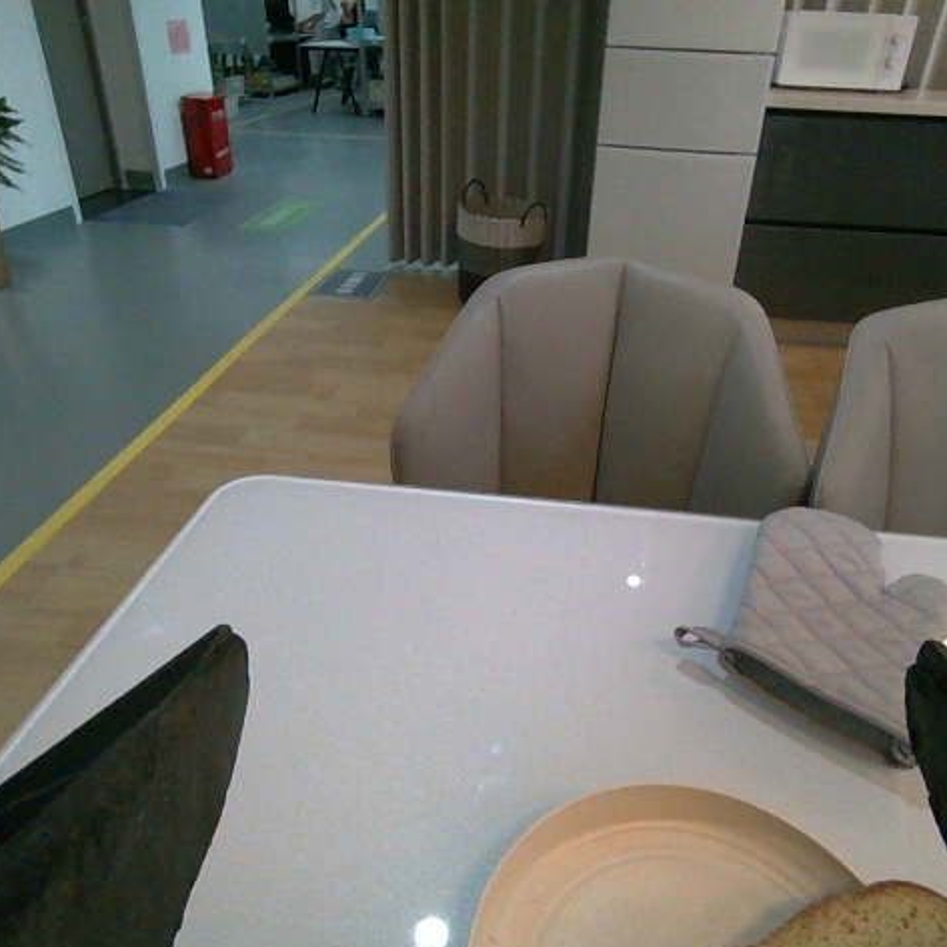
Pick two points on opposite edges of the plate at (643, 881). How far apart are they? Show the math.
Actual size ≈ 19.3 cm
Edge pixels: (493, 872), (851, 872)
Apparent size = 851 − 493 = 358 px
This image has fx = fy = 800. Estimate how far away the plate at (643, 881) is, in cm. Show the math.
Depth = focal length × actual size ÷ apparent size = 800 × 19.3 ÷ 358 = 43.1 cm
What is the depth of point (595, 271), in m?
0.87
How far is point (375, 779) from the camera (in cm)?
51.1
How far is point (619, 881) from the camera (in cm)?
45.0
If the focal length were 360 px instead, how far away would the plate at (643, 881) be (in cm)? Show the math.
Depth = focal length × actual size ÷ apparent size = 360 × 19.3 ÷ 358 = 19.4 cm
